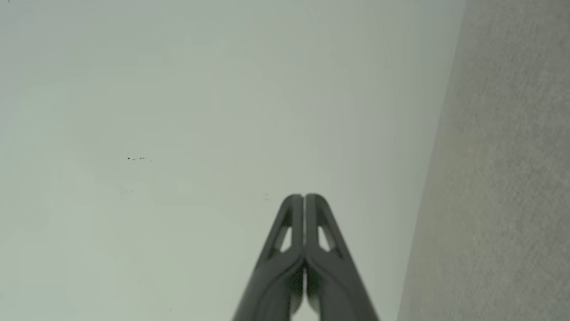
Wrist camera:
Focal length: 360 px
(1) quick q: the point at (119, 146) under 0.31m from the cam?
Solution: No.
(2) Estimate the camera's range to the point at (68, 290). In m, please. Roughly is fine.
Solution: 0.87m.
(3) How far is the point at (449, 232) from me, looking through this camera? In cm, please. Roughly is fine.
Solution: 29cm.
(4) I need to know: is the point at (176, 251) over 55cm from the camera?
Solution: Yes.
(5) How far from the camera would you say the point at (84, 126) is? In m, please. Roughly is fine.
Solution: 0.66m.
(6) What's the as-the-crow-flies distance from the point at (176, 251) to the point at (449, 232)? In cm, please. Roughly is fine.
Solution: 64cm.
